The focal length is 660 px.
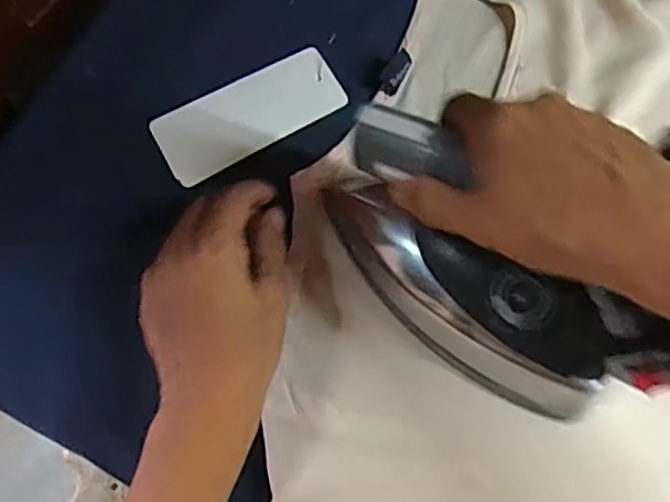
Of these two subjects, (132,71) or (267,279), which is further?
(132,71)

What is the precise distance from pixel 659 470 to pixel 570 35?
284 millimetres

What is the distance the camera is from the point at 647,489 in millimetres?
373

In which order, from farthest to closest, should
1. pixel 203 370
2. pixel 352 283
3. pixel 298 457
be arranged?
pixel 352 283 > pixel 298 457 > pixel 203 370

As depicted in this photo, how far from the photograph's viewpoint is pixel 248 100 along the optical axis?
429 millimetres

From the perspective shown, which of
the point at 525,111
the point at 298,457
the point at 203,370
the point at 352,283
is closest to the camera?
the point at 525,111

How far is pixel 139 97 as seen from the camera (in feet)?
1.390

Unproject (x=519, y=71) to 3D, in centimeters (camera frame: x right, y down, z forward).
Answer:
(12.4, -12.1, 44.7)

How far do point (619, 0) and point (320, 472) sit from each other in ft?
1.219

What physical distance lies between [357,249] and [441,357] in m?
0.079

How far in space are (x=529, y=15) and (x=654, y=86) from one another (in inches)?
3.76

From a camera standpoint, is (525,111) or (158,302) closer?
(525,111)

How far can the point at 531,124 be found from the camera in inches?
10.34

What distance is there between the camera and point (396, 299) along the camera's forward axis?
1.255ft

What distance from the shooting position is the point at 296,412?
37.3 centimetres

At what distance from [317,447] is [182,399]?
3.74 inches

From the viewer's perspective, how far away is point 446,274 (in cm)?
35.6

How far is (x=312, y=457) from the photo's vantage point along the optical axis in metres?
0.365

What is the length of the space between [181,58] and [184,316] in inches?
7.83

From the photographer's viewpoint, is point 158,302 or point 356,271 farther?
point 356,271

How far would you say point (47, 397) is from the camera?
388 millimetres

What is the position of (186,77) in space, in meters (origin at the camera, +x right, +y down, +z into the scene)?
(-0.097, -0.114, 0.433)

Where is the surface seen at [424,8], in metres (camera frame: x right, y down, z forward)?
(0.062, -0.168, 0.457)
